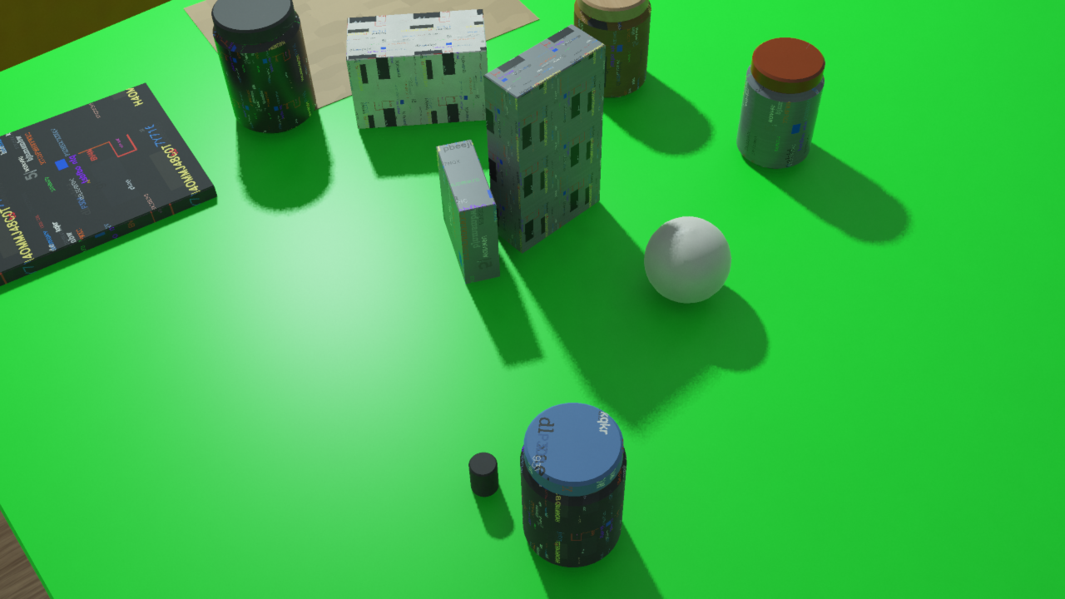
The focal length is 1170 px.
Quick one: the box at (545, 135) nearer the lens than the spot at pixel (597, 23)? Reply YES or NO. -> YES
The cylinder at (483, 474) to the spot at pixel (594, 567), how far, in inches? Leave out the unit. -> 3.8
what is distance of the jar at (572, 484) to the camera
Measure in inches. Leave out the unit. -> 27.2
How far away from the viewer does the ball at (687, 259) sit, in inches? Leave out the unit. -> 34.1
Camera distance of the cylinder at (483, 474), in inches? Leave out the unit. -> 30.8
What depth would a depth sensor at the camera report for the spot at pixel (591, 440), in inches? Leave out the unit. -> 27.9
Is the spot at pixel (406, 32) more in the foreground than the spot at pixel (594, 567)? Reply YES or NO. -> NO
